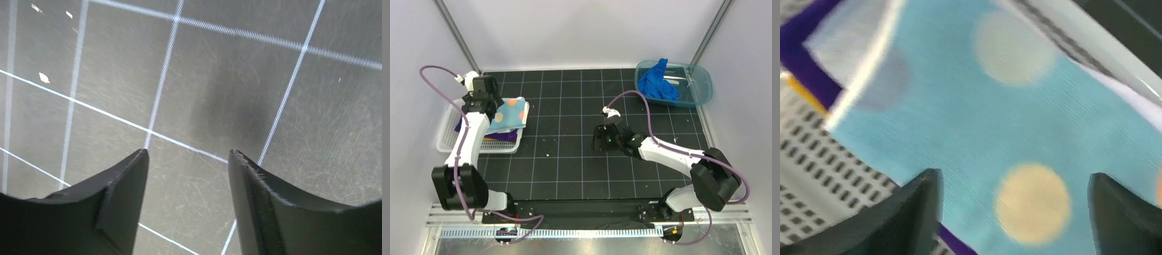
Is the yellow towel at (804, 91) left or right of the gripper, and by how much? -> Something like 16.2 cm left.
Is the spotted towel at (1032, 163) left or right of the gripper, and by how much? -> Something like 0.9 cm right.
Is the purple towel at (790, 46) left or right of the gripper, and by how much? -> Something like 15.4 cm left.
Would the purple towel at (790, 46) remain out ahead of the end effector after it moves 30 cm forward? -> Nope.
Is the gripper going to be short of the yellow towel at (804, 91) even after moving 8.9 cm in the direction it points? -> Yep.
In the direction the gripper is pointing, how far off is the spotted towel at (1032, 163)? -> 4.4 cm.
